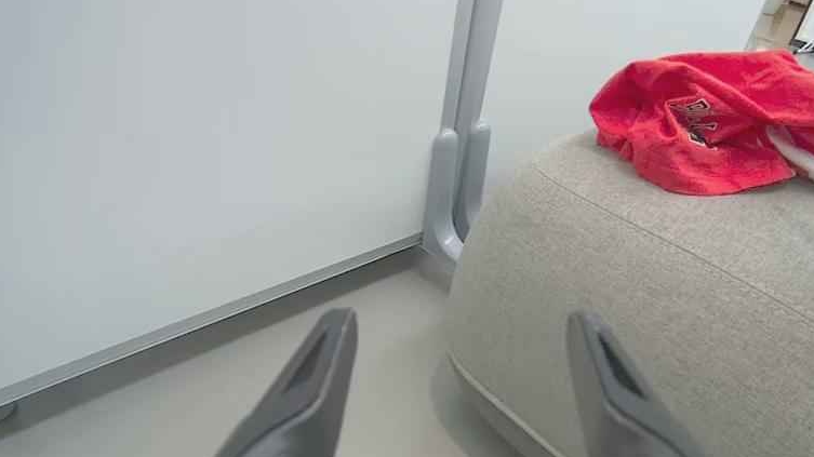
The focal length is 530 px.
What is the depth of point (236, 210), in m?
0.560
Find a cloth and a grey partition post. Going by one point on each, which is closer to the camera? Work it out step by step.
Cloth: pixel (726, 122), depth ≈ 39.0 cm
Grey partition post: pixel (462, 140), depth ≈ 75.5 cm
Comparison: 39.0 < 75.5
Closer: cloth
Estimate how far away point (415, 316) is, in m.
0.766
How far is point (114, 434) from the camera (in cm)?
54.3
